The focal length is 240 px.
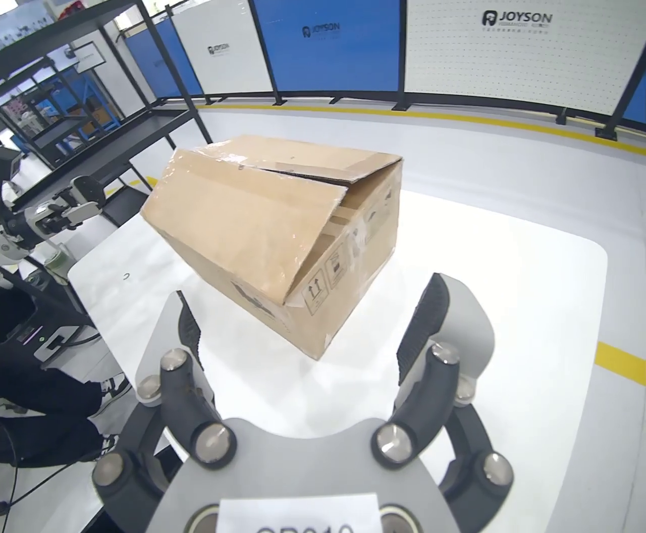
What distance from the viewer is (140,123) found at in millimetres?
920

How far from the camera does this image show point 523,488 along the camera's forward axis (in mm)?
217

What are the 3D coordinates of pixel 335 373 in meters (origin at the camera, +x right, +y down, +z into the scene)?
(0.022, 0.149, 0.324)

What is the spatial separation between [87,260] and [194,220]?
545mm

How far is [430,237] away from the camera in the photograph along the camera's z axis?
419 mm

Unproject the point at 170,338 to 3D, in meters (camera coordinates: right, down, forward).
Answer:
(-0.054, 0.028, 0.088)

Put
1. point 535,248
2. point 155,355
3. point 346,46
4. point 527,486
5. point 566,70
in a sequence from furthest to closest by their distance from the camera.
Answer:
point 346,46
point 566,70
point 535,248
point 527,486
point 155,355

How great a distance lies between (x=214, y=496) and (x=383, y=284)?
359mm

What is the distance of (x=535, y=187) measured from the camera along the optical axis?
1336 millimetres

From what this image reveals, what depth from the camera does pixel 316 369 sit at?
0.33 meters

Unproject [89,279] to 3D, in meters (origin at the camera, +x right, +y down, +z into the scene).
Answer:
(-0.545, 0.041, 0.554)

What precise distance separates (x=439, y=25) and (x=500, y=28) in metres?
0.42

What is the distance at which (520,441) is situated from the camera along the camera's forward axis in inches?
9.50

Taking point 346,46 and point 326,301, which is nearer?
point 326,301

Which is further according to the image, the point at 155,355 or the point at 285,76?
the point at 285,76

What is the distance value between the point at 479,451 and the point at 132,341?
20.40 inches

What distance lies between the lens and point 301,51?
2.35 meters

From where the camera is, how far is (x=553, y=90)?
1.52 m

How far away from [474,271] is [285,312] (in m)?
0.30

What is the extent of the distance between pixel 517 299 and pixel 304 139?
7.401 ft

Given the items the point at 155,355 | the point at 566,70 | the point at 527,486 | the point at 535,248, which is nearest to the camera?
the point at 155,355

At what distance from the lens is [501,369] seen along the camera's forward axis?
0.28 meters

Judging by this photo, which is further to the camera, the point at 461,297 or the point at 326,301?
the point at 326,301
